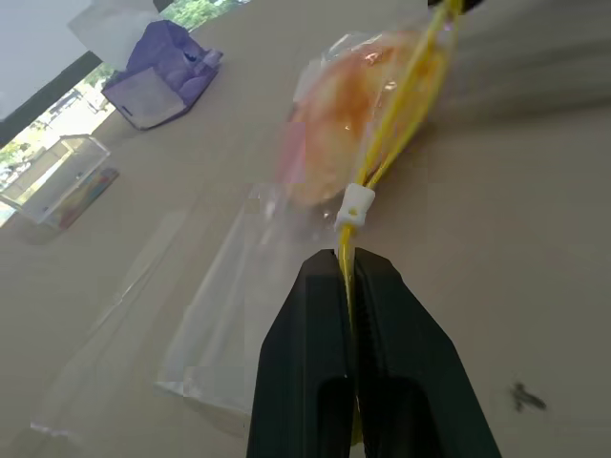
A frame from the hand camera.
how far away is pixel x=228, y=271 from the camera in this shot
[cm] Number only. 19.5
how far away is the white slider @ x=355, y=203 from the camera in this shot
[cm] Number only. 10.1
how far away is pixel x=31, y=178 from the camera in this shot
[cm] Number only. 39.2
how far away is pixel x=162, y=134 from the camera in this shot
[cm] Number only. 39.2
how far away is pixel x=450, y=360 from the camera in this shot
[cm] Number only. 6.3
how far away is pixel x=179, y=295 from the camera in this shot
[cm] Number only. 20.2
